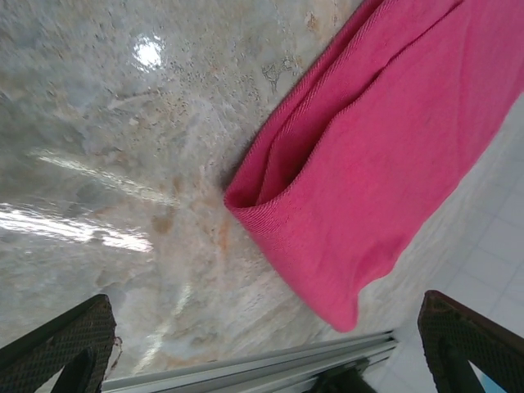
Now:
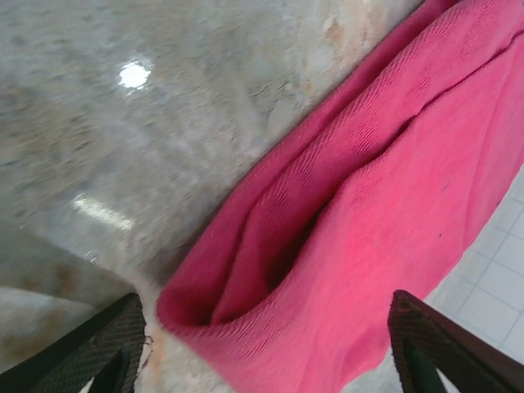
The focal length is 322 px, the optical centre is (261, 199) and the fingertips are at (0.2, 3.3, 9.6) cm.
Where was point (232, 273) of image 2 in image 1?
[264, 181]
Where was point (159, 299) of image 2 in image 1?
[224, 198]
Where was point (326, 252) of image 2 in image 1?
[322, 166]
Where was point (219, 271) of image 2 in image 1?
[256, 180]
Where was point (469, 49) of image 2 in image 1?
[417, 13]
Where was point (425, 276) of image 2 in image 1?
[424, 197]
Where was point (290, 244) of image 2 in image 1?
[299, 164]
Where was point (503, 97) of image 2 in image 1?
[471, 38]
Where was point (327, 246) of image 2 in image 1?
[323, 162]
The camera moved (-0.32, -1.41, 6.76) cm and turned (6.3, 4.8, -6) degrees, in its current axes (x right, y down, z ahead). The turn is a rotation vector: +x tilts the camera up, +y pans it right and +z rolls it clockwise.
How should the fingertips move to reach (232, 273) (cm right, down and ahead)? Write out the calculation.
Match in image 1: (264, 181)
Lens distortion: small
Without the rotation = (264, 181) rotated by (-6.3, -4.8, 6) degrees = (237, 215)
Shift in y = 215 - 273 = -58 px
Pixels from centre = 215 - 199 = 16 px
Depth = (focal length * move down - pixels from centre * move ahead) / shift = (322 * (-1.41) - 16 * 6.76) / (-58) = (-454.02 - 108.16) / (-58) = -562.18 / (-58) = 9.7 cm
Right of the camera = (x - centre x) * depth / focal length = (232 - 261) * 9.7 / 322 = -0.9 cm
Down from the camera = (y - centre y) * depth / focal length = (273 - 199) * 9.7 / 322 = 2.2 cm
From the fingertips = (right, down, depth) - fingertips = (-0.9, 2.2, 9.7) - (0.2, 3.3, 9.6) = (-1.1, -1.1, 0.1) cm
Is that point where the fingertips would close? maybe
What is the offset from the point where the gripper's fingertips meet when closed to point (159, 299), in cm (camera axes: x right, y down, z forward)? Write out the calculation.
Match in image 1: (224, 198)
Lens distortion: small
Without the rotation = (224, 198) rotated by (-6.3, -4.8, 6) degrees = (195, 228)
Shift in y = 228 - 299 = -71 px
Pixels from centre = 228 - 199 = 29 px
Depth = (focal length * move down - pixels from centre * move ahead) / shift = (322 * (-1.41) - 29 * 6.76) / (-71) = (-454.02 - 196.04) / (-71) = -650.06 / (-71) = 9.2 cm
Right of the camera = (x - centre x) * depth / focal length = (159 - 261) * 9.2 / 322 = -2.9 cm
Down from the camera = (y - centre y) * depth / focal length = (299 - 199) * 9.2 / 322 = 2.9 cm
From the fingertips = (right, down, depth) - fingertips = (-2.9, 2.9, 9.2) - (0.2, 3.3, 9.6) = (-3.1, -0.4, -0.4) cm
Is that point where the fingertips would close? maybe
